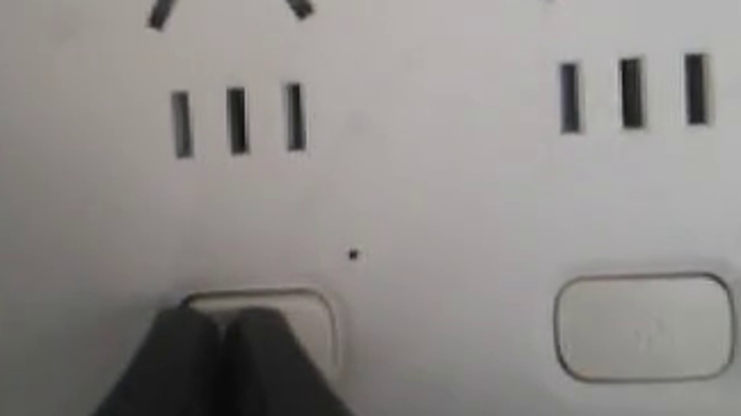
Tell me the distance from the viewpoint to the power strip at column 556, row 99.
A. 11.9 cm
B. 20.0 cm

A

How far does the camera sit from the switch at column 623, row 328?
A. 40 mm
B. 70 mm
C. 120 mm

C

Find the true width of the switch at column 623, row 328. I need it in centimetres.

1.1 cm

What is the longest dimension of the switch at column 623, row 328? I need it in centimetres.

1.8 cm

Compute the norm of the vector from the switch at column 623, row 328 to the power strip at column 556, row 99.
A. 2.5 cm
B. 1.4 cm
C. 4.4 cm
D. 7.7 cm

A

